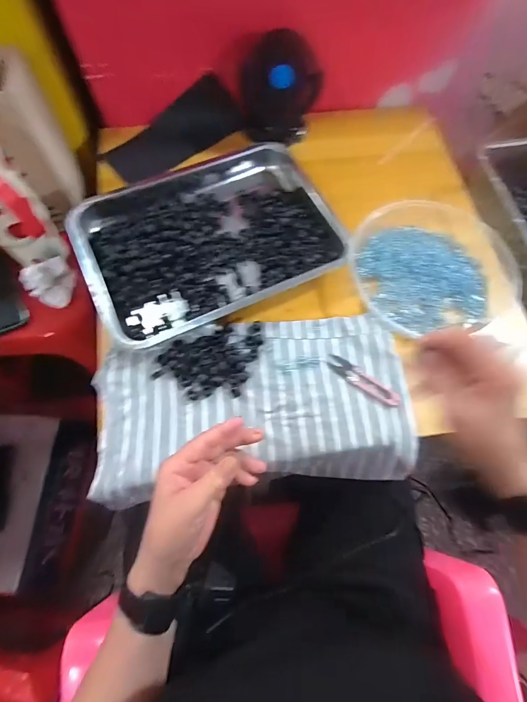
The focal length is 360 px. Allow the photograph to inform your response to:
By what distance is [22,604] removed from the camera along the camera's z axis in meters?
0.69

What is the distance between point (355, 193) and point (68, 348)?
1.867 feet

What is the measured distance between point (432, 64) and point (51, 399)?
1.01 m

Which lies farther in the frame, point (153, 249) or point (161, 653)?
point (153, 249)

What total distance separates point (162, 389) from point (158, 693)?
292 mm

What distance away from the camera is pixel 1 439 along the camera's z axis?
733mm

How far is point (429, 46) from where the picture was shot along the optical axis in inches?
26.70

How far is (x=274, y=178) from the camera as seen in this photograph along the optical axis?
0.59 meters

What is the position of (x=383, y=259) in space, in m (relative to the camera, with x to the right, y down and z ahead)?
(0.175, -0.133, 0.524)

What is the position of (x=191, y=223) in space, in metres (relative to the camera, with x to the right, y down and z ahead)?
(-0.106, -0.187, 0.534)

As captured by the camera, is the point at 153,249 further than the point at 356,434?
Yes

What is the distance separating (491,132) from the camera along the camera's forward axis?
77.0 centimetres

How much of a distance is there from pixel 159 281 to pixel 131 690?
0.44 metres

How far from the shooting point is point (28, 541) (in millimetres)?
685

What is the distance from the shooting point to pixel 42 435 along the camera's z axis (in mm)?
745

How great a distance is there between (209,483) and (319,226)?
0.39m

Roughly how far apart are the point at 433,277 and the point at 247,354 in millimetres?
289

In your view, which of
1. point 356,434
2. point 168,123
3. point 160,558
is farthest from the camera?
point 168,123

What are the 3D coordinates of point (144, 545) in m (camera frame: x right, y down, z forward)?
(-0.106, 0.174, 0.317)

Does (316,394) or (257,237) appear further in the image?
(257,237)

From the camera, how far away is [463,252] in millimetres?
530

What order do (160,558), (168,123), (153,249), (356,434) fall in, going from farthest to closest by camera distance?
(168,123)
(153,249)
(356,434)
(160,558)

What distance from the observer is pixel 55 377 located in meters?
0.76
